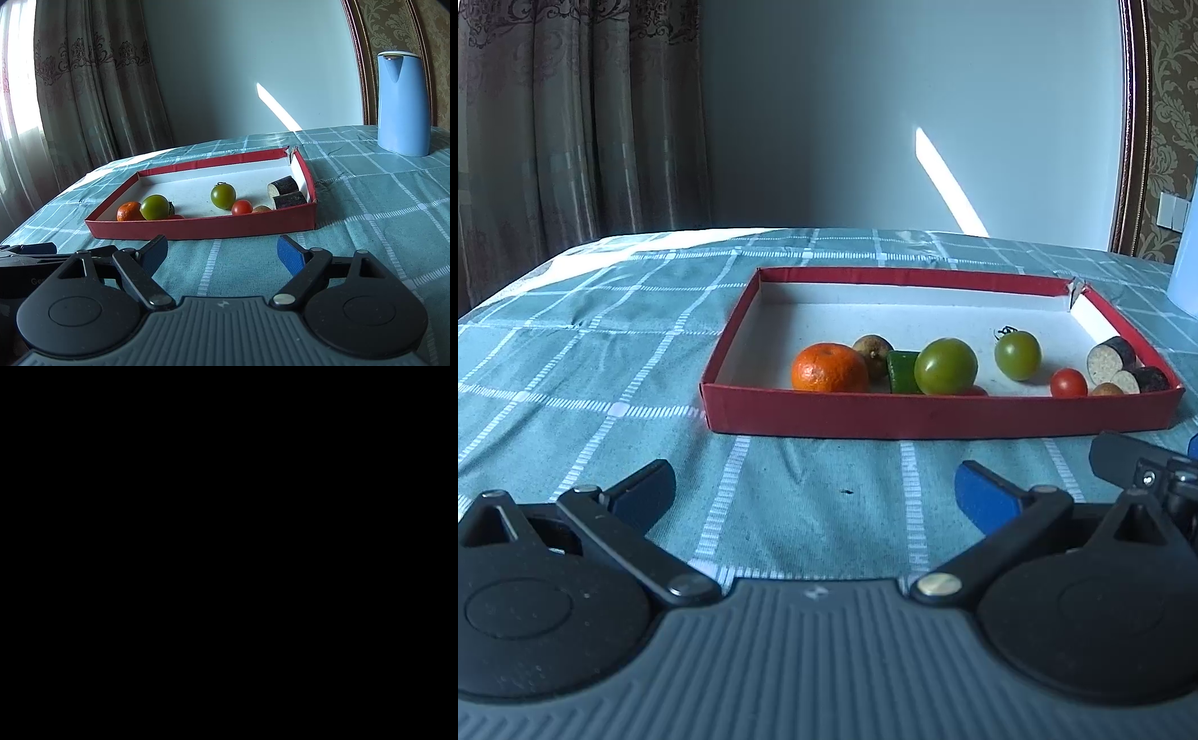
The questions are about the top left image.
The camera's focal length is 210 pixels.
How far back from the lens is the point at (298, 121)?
The point at (298, 121) sits about 41.0 in away.
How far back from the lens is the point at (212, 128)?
The point at (212, 128) sits about 50.7 in away.
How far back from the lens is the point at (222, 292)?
The point at (222, 292) sits about 6.5 in away.
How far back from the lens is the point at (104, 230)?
The point at (104, 230) sits about 10.2 in away.
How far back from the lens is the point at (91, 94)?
The point at (91, 94) sits about 32.6 in away.
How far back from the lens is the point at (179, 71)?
The point at (179, 71) sits about 46.7 in away.
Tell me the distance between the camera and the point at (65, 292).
Around 1.9 in.
